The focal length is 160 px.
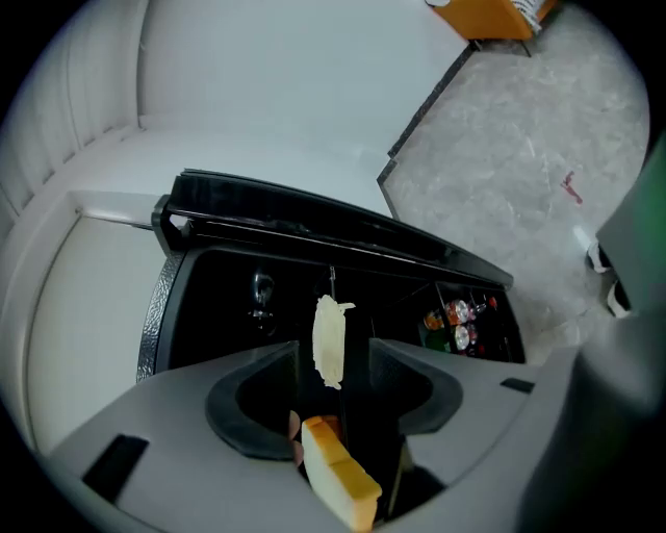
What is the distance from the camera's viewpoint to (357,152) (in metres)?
1.46

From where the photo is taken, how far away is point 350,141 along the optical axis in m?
1.34

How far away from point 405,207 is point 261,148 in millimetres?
1313

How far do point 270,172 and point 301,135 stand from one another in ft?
2.29

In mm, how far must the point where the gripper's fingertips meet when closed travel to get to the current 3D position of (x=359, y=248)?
110

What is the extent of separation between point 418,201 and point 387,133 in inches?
33.33

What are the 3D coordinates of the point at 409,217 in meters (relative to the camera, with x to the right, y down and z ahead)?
(0.647, -0.416, 1.262)

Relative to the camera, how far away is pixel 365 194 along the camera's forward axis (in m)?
1.24

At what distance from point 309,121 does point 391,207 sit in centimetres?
110.6

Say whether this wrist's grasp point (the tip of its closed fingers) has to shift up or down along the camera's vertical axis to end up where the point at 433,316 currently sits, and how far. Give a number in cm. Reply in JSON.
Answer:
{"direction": "down", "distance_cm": 8.3}

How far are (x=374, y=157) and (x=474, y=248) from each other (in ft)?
4.58

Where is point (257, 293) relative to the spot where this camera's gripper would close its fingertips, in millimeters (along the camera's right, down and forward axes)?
(-102, -19, 68)

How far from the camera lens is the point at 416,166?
1.24 metres

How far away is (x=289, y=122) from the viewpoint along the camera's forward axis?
108.5 cm

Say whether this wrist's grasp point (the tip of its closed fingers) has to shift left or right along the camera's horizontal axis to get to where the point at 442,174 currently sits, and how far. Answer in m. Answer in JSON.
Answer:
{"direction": "right", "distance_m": 0.844}

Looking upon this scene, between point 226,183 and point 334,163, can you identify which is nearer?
point 226,183

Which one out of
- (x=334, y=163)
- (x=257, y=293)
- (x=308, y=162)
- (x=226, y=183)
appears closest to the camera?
(x=226, y=183)

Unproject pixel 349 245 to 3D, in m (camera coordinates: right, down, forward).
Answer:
(0.017, -0.023, 0.184)

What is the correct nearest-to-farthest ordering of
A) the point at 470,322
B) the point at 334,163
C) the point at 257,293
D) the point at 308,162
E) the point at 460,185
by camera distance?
1. the point at 257,293
2. the point at 470,322
3. the point at 460,185
4. the point at 308,162
5. the point at 334,163

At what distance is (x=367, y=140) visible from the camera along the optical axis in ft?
4.43

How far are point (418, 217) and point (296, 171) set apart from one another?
101.6 centimetres

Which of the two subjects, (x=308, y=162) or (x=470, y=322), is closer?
(x=470, y=322)

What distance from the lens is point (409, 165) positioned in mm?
1322

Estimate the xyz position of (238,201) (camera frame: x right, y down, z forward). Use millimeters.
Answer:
(-89, -59, 128)

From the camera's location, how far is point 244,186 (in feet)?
0.40

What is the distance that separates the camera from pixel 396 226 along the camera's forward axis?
0.19m
